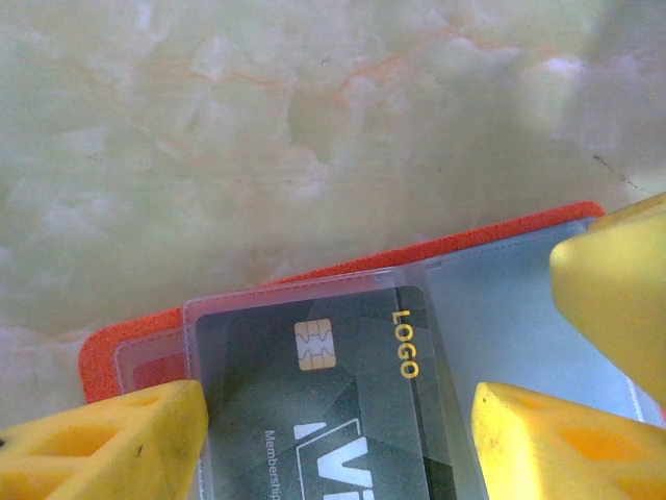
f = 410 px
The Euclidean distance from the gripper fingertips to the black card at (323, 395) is 0.005 m.
